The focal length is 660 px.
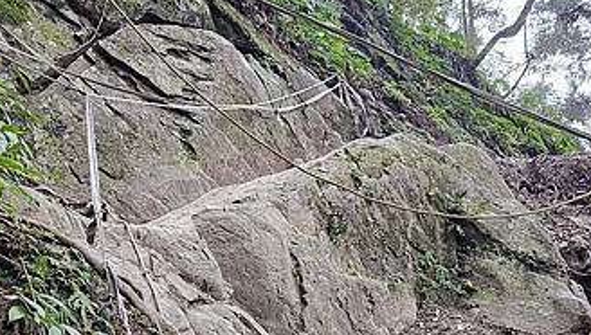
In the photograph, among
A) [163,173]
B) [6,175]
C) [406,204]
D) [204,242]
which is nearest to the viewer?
[6,175]

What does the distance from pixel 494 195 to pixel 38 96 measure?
4.26 m

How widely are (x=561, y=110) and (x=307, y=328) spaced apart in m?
17.2

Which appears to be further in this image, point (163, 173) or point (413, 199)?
point (413, 199)

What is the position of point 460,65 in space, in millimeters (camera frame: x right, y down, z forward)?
(3231, -1987, 13393)

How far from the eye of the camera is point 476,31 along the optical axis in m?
18.9

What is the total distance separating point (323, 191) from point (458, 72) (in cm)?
896

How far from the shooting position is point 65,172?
13.0ft

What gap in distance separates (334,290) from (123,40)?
2.61m

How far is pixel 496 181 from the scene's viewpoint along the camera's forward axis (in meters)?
6.74

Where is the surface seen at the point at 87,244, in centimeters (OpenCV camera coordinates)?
(-93, 34, 289)

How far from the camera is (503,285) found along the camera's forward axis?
5.60 metres

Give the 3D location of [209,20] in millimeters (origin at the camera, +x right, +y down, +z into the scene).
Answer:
(-827, -1403, 6399)

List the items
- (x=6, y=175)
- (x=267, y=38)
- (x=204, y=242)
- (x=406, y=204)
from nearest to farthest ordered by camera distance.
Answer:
(x=6, y=175) → (x=204, y=242) → (x=406, y=204) → (x=267, y=38)

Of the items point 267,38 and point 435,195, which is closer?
point 435,195

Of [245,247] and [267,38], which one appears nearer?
[245,247]

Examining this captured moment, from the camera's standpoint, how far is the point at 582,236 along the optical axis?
7020 mm

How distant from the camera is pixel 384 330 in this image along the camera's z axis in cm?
460

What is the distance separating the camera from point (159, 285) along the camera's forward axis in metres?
3.25

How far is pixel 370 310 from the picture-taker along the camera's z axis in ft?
15.1

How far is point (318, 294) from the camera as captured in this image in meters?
4.19

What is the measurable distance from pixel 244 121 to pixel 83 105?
175 centimetres

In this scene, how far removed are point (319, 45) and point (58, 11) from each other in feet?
12.7
